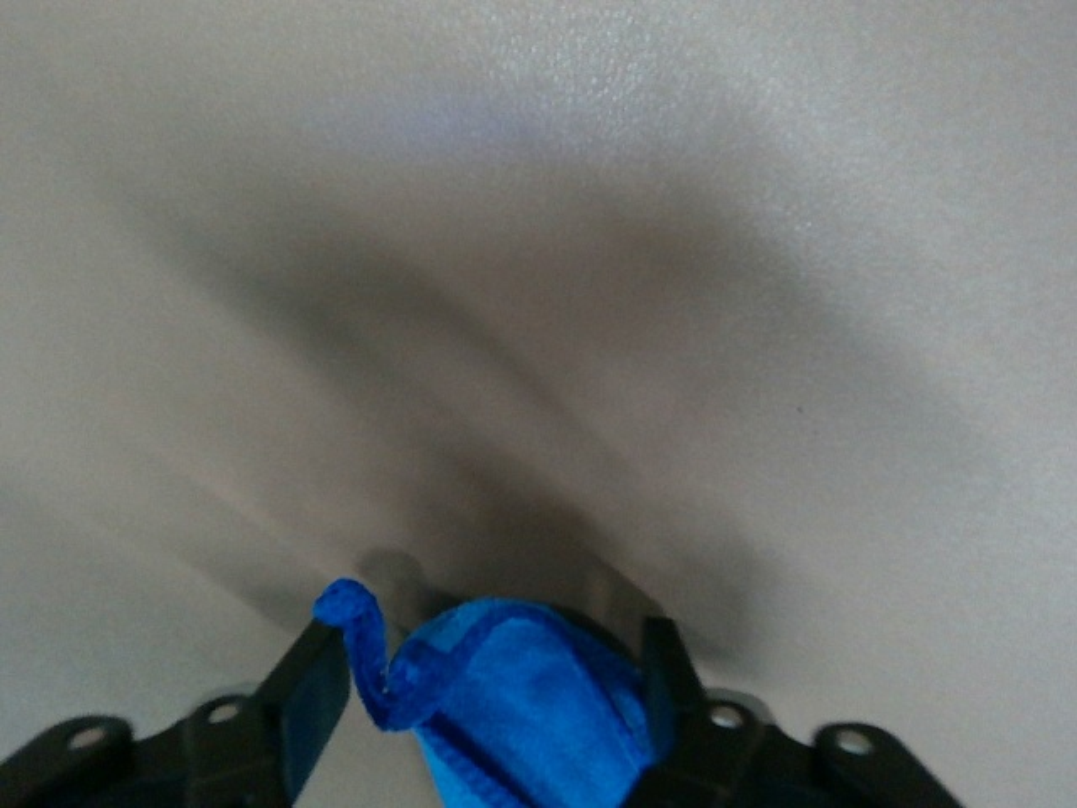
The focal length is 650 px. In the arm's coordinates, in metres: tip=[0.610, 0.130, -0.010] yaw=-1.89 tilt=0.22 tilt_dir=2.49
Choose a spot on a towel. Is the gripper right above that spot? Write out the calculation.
Towel: pixel (505, 699)
Where the gripper would land: (499, 643)
Error right in the image ≈ 0.003 m
Error up in the image ≈ -0.003 m
Image right, in the arm's axes = (cos(yaw), sin(yaw)) = (cos(-1.89), sin(-1.89)) = (-0.314, -0.949)
Image up, in the arm's axes = (-sin(yaw), cos(yaw)) = (0.949, -0.314)
Move = error right × image right + error up × image up = 0.003 × (-0.314, -0.949) + (-0.003) × (0.949, -0.314) = (-0.004, -0.002) m
Goal = tip + move = (0.610, 0.130) + (-0.004, -0.002) = (0.606, 0.128) m
Length of the move = √((-0.004)² + (-0.002)²) = 0.004 m
Lined up (within 0.02 m)? 0.004 < 0.02, so yes
